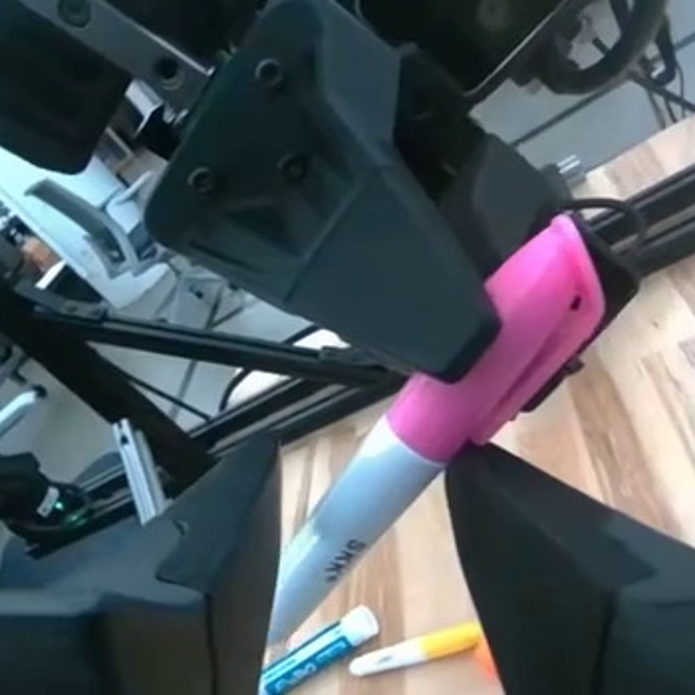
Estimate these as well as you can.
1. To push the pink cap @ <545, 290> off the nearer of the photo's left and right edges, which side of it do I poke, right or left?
left
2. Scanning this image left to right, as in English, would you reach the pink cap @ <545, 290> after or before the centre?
after
